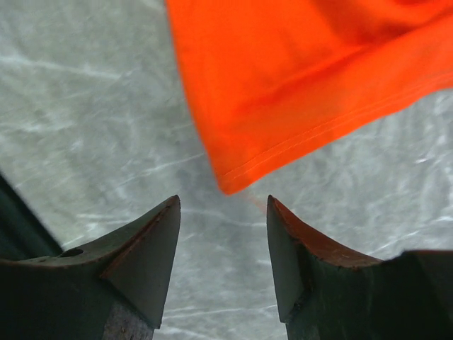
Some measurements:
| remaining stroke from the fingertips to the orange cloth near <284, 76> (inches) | 2.3 |
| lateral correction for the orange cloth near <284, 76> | right |
